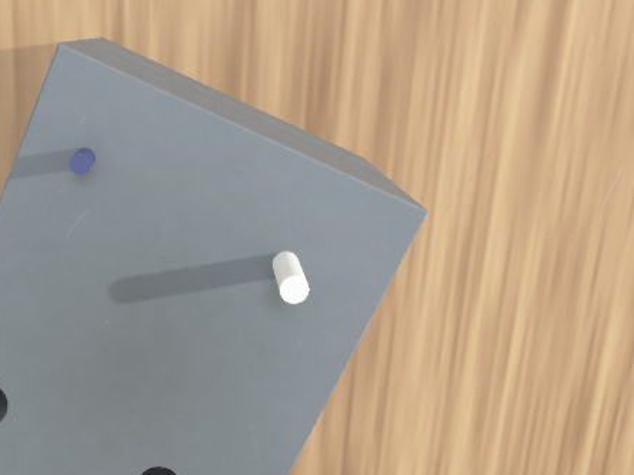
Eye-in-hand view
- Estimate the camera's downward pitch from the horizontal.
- 73 degrees
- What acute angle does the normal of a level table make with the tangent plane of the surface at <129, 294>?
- 90 degrees
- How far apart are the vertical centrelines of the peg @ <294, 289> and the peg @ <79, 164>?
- 0.04 metres
